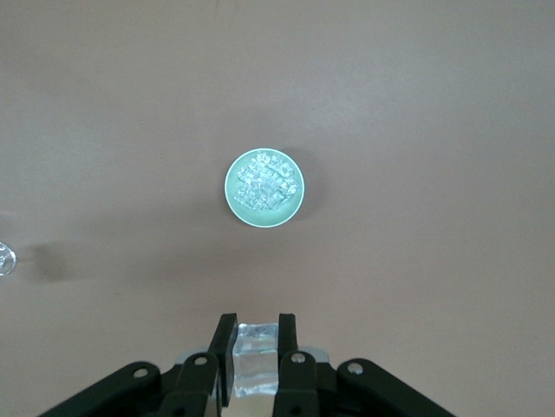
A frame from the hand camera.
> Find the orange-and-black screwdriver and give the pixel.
I don't see an orange-and-black screwdriver.
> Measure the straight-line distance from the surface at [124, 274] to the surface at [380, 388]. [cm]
66.9 centimeters.
